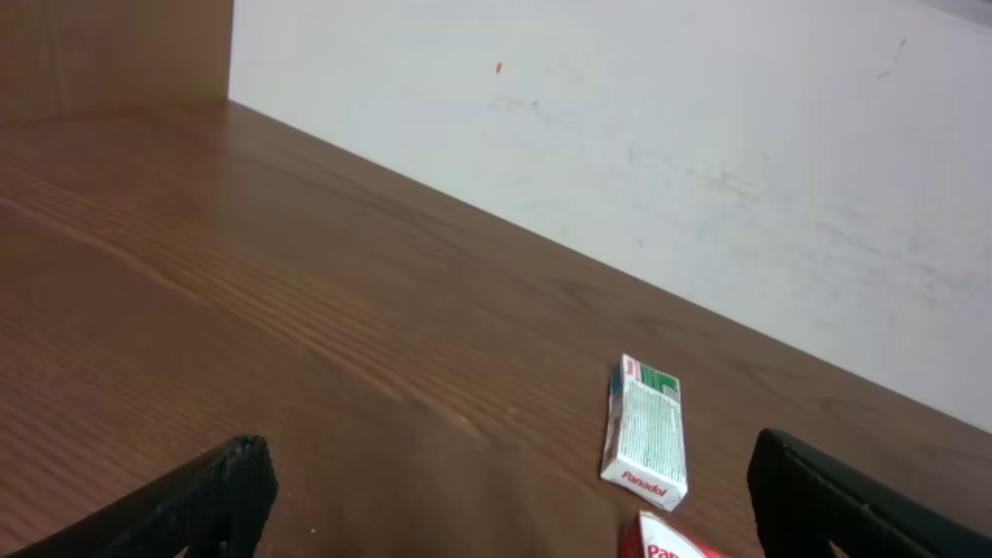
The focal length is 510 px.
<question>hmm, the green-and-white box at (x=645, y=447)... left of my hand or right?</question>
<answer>Compared with the jaws, the green-and-white box at (x=645, y=447) is off to the right.</answer>
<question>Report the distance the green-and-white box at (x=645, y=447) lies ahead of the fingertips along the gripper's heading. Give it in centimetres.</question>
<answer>The along-axis distance from the fingertips to the green-and-white box at (x=645, y=447) works out to 17.3 cm.</answer>
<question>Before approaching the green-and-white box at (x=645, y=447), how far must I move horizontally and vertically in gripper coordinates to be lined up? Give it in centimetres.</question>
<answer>The in-plane displacement from the gripper axis to the green-and-white box at (x=645, y=447) amounts to 9.5 cm right and 16.7 cm down.</answer>
